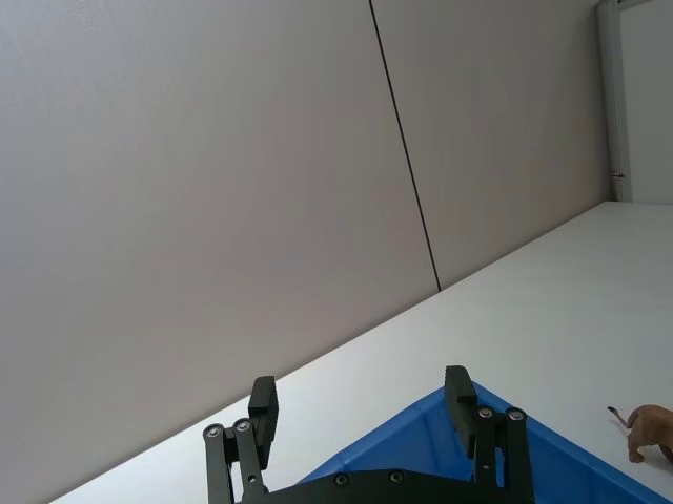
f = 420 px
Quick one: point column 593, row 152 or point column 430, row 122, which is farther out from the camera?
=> Point column 593, row 152 is further away.
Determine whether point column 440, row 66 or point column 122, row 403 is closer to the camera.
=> Should be point column 122, row 403.
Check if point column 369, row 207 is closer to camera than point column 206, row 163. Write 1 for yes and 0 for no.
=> 0
